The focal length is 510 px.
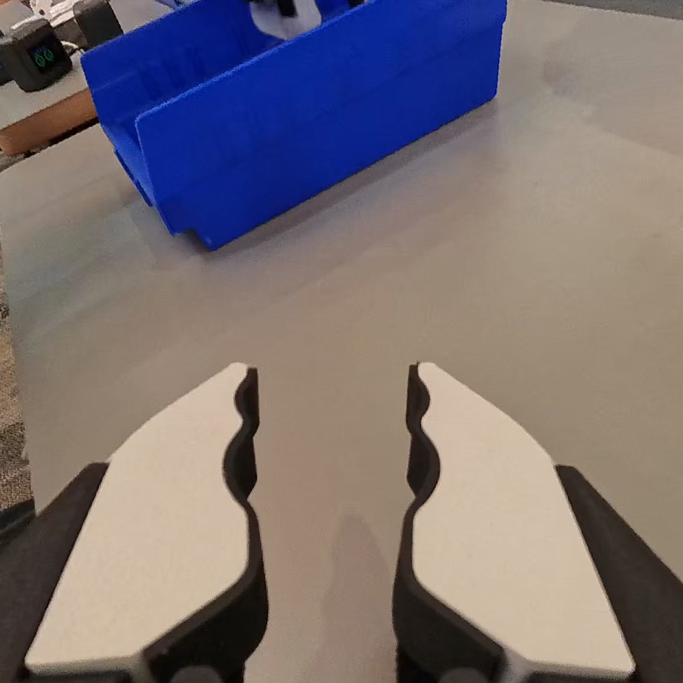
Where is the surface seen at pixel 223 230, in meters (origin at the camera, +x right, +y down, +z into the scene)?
(-0.086, -0.077, 0.386)

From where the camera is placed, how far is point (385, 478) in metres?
0.221

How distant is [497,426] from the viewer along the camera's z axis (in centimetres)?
10.2

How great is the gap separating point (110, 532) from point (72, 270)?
408mm

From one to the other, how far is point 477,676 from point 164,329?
0.317 m

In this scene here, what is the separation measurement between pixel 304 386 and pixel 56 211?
0.386 metres

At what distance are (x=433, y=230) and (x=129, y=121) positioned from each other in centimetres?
32.2

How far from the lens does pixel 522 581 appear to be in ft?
0.223

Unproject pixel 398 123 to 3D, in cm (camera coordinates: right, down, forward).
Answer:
(4.2, -15.8, 40.9)

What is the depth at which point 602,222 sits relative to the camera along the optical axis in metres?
0.306

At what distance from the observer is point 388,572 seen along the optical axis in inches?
7.50

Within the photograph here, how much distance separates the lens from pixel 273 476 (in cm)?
23.6

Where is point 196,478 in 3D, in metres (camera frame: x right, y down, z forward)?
(-0.025, 0.024, 0.086)

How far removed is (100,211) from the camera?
1.620 feet

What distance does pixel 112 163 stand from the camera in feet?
1.863

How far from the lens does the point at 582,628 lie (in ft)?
0.201
